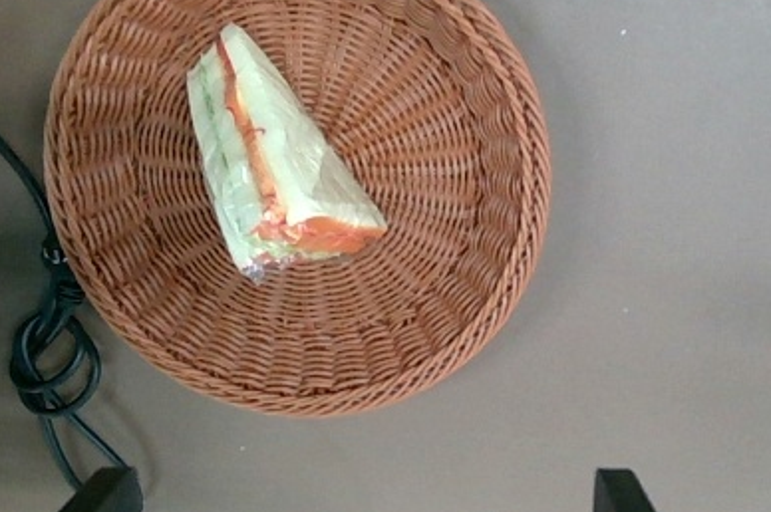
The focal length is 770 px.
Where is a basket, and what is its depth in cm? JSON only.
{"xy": [446, 128], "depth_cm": 47.1}
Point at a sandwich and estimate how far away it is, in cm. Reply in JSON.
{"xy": [275, 161], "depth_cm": 38.7}
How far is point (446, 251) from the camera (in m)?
0.494
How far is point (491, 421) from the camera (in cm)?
54.2
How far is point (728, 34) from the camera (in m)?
0.465
